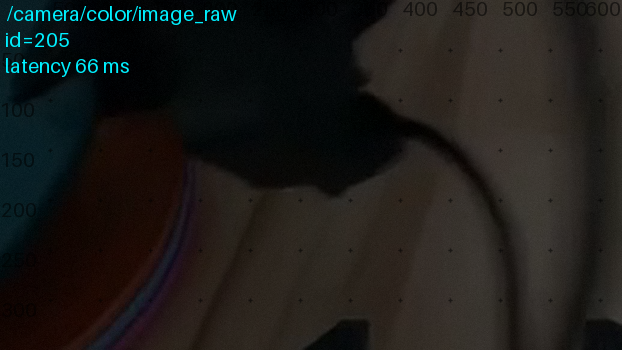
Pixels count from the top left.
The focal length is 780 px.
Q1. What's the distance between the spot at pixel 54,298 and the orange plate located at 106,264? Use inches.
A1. About 0.9 in

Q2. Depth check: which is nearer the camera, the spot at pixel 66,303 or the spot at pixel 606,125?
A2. The spot at pixel 66,303

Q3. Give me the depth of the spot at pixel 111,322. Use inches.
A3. About 12.0 in

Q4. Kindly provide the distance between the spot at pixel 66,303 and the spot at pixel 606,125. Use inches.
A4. About 11.3 in

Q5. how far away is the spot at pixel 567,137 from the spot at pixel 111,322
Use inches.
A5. About 10.0 in

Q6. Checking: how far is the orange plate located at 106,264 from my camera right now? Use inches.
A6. About 12.3 in

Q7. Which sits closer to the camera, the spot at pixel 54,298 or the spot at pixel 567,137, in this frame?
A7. The spot at pixel 54,298

